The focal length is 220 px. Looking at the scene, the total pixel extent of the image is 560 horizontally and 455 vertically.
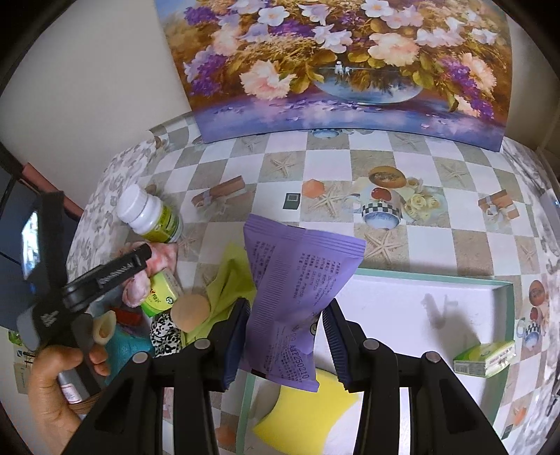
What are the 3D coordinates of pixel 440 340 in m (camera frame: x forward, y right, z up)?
(0.169, 0.169, -0.101)

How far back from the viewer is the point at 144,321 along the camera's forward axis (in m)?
0.260

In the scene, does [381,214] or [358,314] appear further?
[381,214]

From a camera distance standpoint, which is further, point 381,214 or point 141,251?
point 381,214

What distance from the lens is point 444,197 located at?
22.5 centimetres

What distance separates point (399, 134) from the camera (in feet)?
0.916

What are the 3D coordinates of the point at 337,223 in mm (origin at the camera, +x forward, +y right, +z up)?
(250, 65, 28)

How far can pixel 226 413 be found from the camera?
0.628 ft

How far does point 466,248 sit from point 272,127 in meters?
0.348

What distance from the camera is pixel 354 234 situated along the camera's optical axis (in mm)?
240

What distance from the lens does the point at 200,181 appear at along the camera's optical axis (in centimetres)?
33.6

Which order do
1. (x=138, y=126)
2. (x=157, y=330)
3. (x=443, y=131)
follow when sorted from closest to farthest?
(x=157, y=330)
(x=443, y=131)
(x=138, y=126)

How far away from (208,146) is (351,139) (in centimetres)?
26.7

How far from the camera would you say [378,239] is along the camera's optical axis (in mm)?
230

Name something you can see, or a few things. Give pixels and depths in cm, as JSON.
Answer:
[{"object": "crinkled purple packet", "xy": [294, 291], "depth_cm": 9.4}]

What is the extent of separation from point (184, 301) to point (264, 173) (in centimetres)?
20.9

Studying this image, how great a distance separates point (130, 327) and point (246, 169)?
299 mm

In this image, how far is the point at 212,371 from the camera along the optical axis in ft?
0.215
